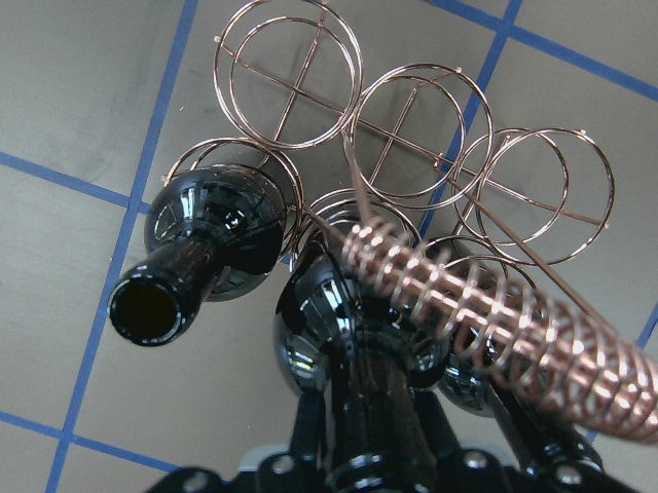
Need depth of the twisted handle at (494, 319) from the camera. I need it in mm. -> around 139 mm
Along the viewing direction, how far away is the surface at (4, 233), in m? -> around 0.406 m
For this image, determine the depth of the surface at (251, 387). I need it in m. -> around 0.445 m
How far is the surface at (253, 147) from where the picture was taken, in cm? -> around 39.0 cm
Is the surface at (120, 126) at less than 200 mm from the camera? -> nope
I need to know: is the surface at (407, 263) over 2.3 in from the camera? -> yep
